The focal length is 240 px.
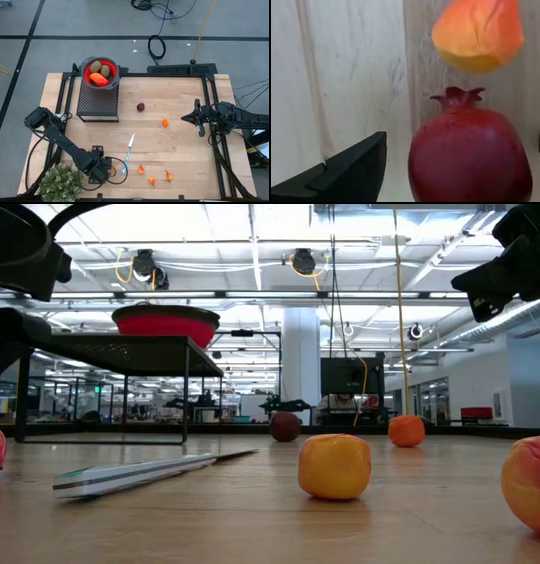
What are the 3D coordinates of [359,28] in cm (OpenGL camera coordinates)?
(-1.9, 3.1, -10.7)

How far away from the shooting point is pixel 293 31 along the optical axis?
11.4 centimetres

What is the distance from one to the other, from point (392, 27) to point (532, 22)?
57mm

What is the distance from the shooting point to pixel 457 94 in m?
0.092

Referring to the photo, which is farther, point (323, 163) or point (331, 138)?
point (331, 138)

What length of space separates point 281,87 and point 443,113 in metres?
0.082

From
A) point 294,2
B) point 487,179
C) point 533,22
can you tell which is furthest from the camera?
point 294,2

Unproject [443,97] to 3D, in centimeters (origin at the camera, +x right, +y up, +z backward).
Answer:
(1.5, 0.1, -9.4)

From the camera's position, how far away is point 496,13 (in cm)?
7.1

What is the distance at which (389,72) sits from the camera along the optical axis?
10.9cm

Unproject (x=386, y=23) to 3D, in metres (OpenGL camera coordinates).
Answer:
(-0.008, 0.033, -0.104)

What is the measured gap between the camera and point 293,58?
11.8cm

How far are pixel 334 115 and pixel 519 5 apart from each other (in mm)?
95

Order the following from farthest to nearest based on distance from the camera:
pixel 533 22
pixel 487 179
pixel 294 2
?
pixel 294 2 → pixel 533 22 → pixel 487 179

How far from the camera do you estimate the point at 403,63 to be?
0.350ft

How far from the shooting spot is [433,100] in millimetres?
108

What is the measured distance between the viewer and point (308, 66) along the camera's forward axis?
117 mm

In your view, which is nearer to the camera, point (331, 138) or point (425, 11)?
point (425, 11)

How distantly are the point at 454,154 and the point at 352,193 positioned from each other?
3.3 centimetres

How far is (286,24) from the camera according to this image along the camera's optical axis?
0.374ft

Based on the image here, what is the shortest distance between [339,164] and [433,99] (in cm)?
4.9

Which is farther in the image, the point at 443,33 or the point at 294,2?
the point at 294,2

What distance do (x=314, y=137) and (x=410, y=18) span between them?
74 mm
